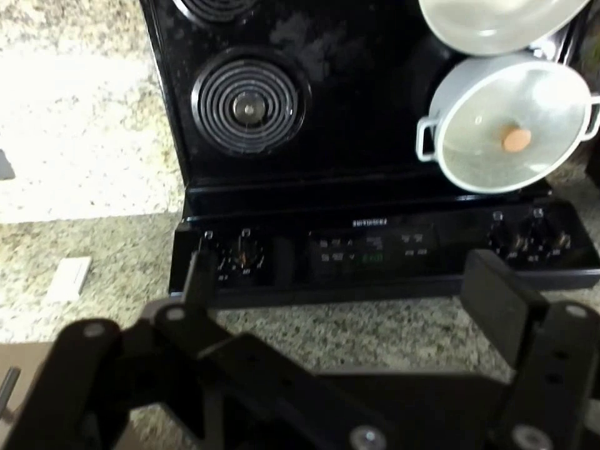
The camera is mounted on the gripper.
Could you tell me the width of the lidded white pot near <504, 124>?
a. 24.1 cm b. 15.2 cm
a

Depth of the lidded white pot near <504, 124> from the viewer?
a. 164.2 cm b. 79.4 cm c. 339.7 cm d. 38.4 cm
b

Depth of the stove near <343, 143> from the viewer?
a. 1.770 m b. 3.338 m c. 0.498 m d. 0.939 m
d

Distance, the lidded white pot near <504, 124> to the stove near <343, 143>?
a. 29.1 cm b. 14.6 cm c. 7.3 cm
a

